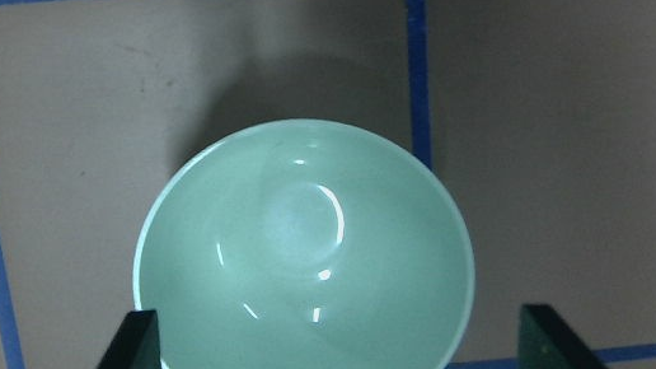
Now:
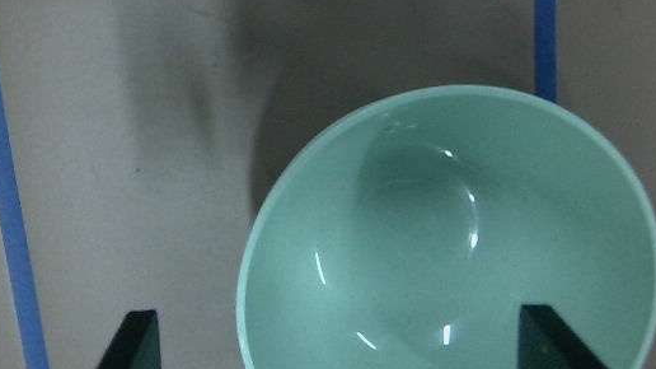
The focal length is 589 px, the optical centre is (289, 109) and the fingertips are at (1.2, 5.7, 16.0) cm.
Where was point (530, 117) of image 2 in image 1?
[378, 150]
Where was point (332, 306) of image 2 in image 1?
[230, 286]
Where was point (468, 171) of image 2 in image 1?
[337, 186]
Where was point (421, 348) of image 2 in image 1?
[299, 323]
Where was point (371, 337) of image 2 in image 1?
[260, 313]
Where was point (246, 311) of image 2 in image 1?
[141, 283]
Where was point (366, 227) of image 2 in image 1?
[257, 225]
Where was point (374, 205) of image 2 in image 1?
[264, 208]
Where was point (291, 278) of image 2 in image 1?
[196, 263]
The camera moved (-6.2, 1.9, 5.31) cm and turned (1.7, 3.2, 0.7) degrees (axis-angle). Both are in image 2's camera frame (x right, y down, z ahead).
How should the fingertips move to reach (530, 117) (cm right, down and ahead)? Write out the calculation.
In image 1: (378, 150)
Lens distortion: small
With the camera's turn undone = (378, 150) rotated by (-1.7, -3.2, -0.7) degrees = (345, 166)
Disparity in x = 345 - 530 = -185 px
Pixels from centre = 345 - 289 = 56 px
Depth = (focal length * move right - pixels from centre * move ahead) / disparity = (589 * (-6.2) - 56 * 5.31) / (-185) = (-3651.8 - 297.36) / (-185) = -3949.16 / (-185) = 21.3 cm
Right of the camera = (x - centre x) * depth / focal length = (530 - 289) * 21.3 / 589 = 8.7 cm
Down from the camera = (y - centre y) * depth / focal length = (117 - 109) * 21.3 / 589 = 0.3 cm
From the fingertips = (right, down, depth) - fingertips = (8.7, 0.3, 21.3) - (1.2, 5.7, 16.0) = (7.5, -5.4, 5.3) cm
Between the fingers? no
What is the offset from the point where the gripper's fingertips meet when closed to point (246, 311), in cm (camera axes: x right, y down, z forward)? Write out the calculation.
In image 1: (141, 283)
Lens distortion: small
With the camera's turn undone = (141, 283) rotated by (-1.7, -3.2, -0.7) degrees = (106, 307)
Disparity in x = 106 - 246 = -140 px
Pixels from centre = 106 - 289 = -183 px
Depth = (focal length * move right - pixels from centre * move ahead) / disparity = (589 * (-6.2) - (-183) * 5.31) / (-140) = (-3651.8 - (-971.73)) / (-140) = -2680.07 / (-140) = 19.1 cm
Right of the camera = (x - centre x) * depth / focal length = (246 - 289) * 19.1 / 589 = -1.4 cm
Down from the camera = (y - centre y) * depth / focal length = (311 - 109) * 19.1 / 589 = 6.6 cm
From the fingertips = (right, down, depth) - fingertips = (-1.4, 6.6, 19.1) - (1.2, 5.7, 16.0) = (-2.6, 0.9, 3.1) cm
Between the fingers? no
